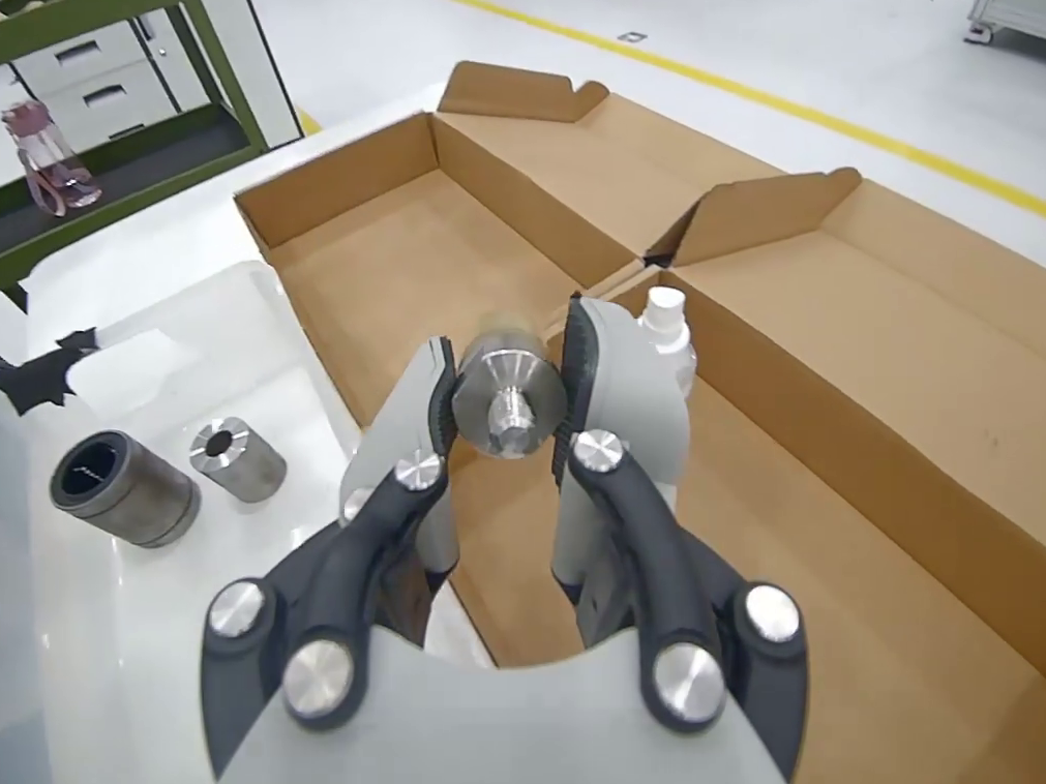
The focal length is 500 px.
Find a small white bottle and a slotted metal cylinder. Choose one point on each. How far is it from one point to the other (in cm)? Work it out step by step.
Small white bottle: at (666, 319), depth ≈ 22.1 cm
Slotted metal cylinder: at (234, 460), depth ≈ 29.8 cm
Difference in the image plane ≈ 25.3 cm
Depth difference = 29.8 - 22.1 = 7.7 cm
Straight-line distance = √(difference in the image plane² + depth difference²) = √(25.3² + 7.7²) = 26.4 cm
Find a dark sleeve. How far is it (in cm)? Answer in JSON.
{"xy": [124, 493], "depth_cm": 28.1}
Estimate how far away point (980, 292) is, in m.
0.355
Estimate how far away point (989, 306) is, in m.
0.350
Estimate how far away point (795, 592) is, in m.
0.257
